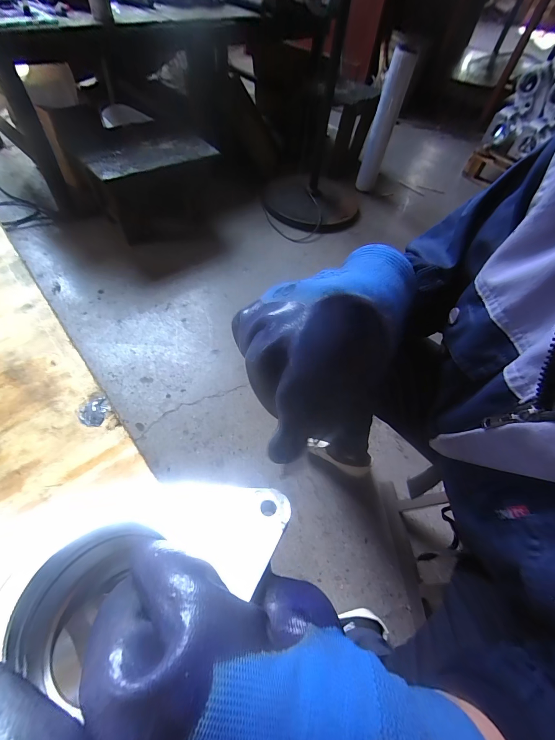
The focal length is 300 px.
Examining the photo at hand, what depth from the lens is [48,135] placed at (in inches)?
43.22

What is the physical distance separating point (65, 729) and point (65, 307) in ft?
3.455

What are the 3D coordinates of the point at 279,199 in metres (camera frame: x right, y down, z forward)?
(0.010, -0.715, 1.266)

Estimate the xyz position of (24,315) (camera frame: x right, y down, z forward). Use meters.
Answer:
(-0.250, -0.054, 0.299)

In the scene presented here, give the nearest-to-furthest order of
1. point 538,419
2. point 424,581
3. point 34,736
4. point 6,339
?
1. point 34,736
2. point 538,419
3. point 6,339
4. point 424,581

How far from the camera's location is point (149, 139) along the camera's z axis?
1043mm

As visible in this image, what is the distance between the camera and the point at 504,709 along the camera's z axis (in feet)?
0.537

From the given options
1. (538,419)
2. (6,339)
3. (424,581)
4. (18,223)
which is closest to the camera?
(538,419)

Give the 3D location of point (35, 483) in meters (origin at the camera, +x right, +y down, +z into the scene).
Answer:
(-0.179, 0.084, 0.223)

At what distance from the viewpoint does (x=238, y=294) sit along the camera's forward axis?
103.7 cm

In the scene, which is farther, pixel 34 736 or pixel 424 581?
pixel 424 581

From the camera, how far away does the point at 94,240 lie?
1.138 meters

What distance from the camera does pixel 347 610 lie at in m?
0.575

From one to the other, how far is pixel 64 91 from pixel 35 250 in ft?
1.834

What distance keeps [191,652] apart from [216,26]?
1788 millimetres

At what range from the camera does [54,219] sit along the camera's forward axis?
1.165 metres

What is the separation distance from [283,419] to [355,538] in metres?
0.641

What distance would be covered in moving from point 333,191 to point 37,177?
128.6cm

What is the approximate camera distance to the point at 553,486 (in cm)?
19.5

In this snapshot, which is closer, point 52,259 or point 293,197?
point 52,259

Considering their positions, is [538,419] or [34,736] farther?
[538,419]

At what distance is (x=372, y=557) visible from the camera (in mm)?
643

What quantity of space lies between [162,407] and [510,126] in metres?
2.057
